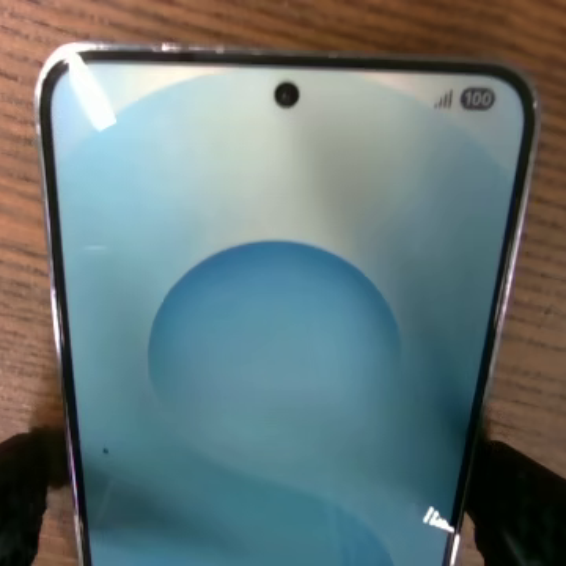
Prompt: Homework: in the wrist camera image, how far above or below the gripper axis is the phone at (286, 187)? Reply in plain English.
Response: Viewed through the wrist-mounted camera, the phone is displaced vertically from the gripper's boresight by 5 centimeters up.

